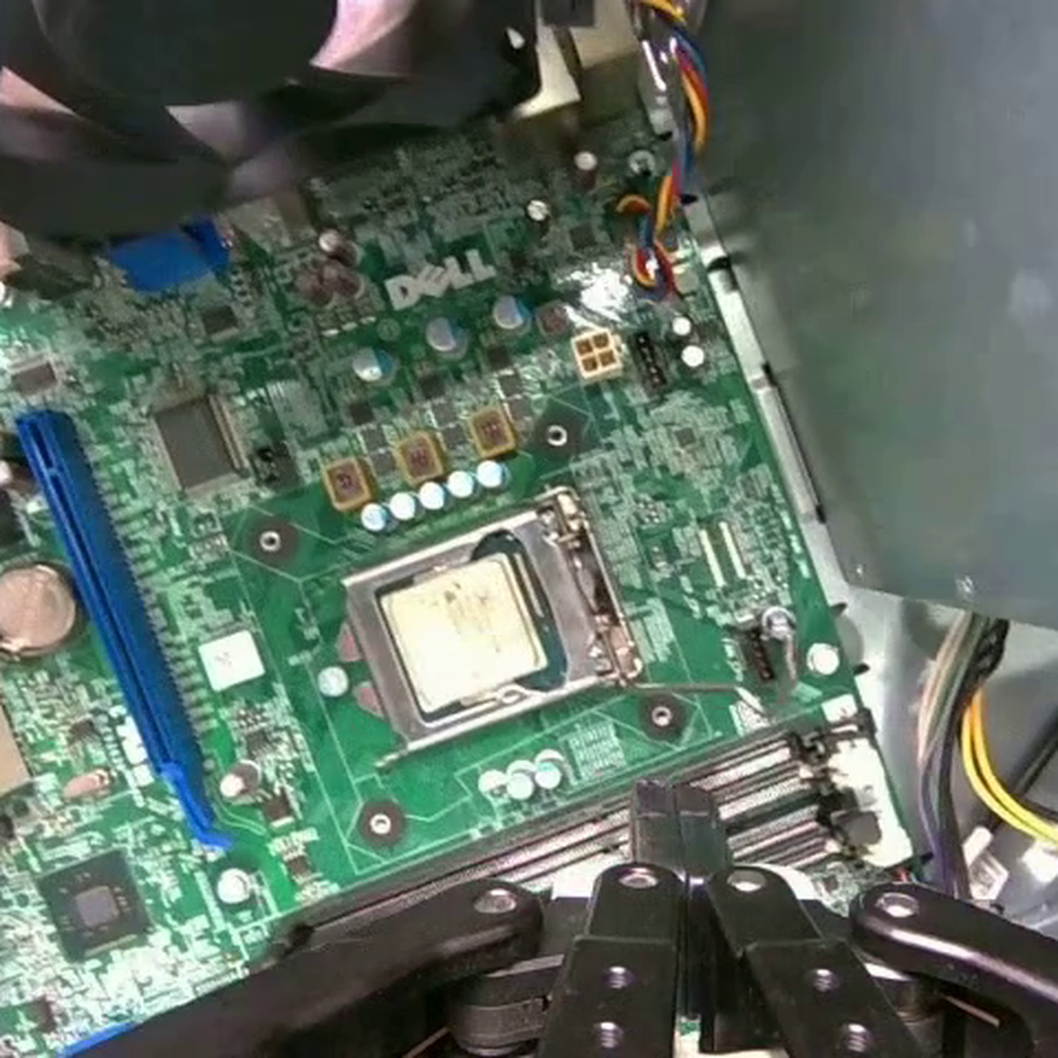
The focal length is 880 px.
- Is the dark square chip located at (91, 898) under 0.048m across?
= Yes.
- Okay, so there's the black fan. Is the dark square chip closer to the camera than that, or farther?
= farther
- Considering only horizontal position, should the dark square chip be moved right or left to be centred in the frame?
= right
